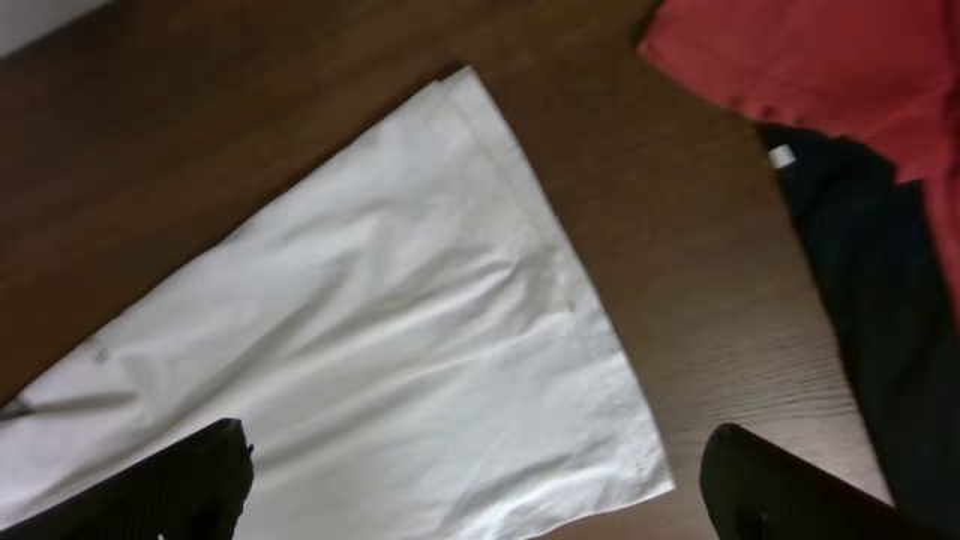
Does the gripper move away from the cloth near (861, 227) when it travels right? nope
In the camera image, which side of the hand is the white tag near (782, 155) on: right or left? right
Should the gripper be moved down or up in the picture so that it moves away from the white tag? down
